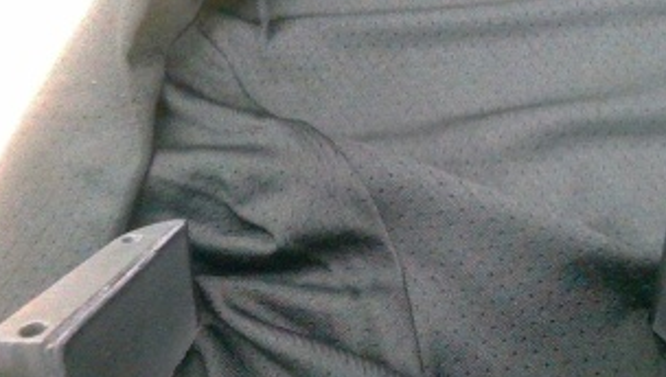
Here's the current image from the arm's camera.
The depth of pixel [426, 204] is 110 mm.
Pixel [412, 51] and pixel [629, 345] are 98 mm apart.
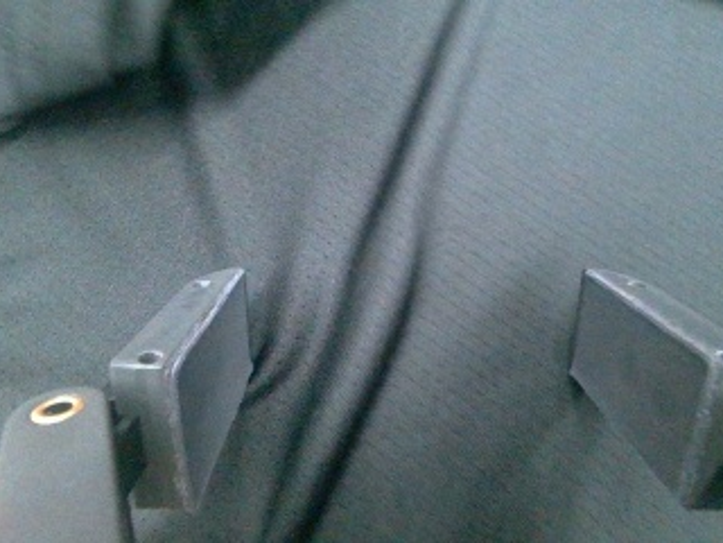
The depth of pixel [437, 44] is 149 mm.
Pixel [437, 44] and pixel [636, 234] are 80 mm apart.
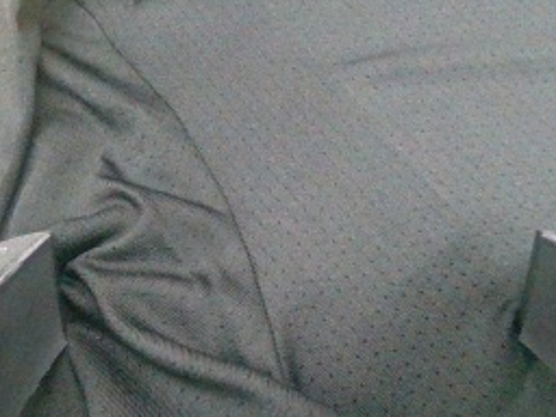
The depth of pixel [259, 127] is 130 mm.
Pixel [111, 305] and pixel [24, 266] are 25 mm apart.
